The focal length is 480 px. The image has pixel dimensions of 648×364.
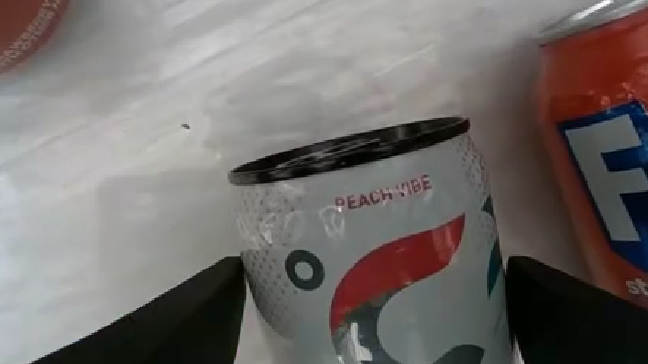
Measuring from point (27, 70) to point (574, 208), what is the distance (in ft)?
0.474

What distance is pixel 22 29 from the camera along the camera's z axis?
10.5cm

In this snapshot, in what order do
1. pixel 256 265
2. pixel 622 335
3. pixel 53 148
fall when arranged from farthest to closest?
pixel 53 148 → pixel 256 265 → pixel 622 335

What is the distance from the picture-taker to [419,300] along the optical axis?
0.082 metres

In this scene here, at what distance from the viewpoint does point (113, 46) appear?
126mm

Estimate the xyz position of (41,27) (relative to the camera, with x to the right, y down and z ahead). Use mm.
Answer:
(-66, -36, 111)

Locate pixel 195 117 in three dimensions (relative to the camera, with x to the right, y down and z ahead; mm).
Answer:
(-35, -18, 131)

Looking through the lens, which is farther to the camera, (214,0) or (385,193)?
(214,0)

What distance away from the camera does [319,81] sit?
0.133 metres

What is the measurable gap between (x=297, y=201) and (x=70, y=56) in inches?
3.28

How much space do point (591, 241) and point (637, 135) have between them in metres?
0.033

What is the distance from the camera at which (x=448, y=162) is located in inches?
3.30

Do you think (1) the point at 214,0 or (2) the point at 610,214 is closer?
(2) the point at 610,214

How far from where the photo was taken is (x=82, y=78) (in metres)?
0.126

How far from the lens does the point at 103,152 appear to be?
0.129 m

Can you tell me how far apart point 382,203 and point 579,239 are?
0.233ft

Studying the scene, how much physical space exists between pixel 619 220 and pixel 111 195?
126mm

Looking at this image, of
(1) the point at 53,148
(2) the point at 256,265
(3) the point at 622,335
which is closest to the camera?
(3) the point at 622,335

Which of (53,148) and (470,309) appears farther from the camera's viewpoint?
(53,148)

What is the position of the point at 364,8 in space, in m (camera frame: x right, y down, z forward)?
(0.011, -0.048, 0.132)

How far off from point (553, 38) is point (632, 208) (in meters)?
0.041

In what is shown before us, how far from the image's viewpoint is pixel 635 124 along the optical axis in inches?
3.59

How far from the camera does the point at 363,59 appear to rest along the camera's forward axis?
0.134 meters
